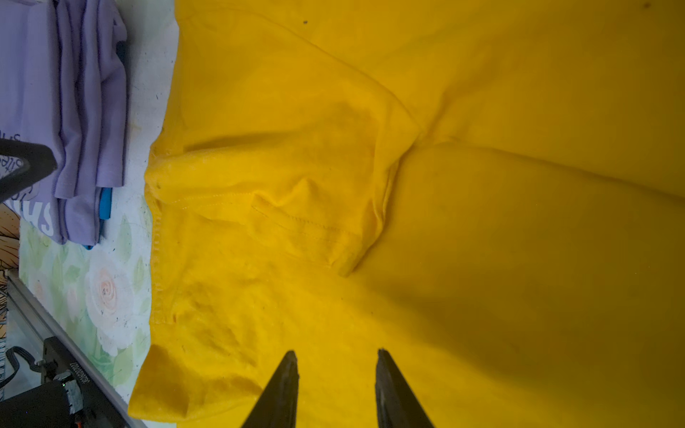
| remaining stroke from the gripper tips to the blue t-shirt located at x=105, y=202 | 18.2 centimeters |
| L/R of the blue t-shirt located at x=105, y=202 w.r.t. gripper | Left |
